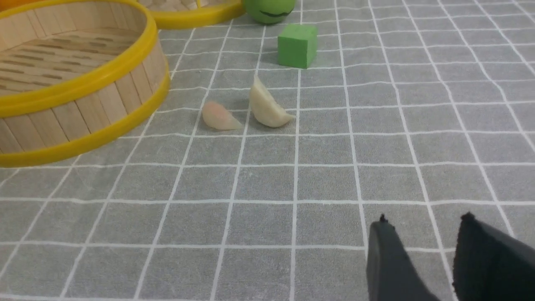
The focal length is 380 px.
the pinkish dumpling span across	2.2 cm.
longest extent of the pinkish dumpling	3.5 cm.
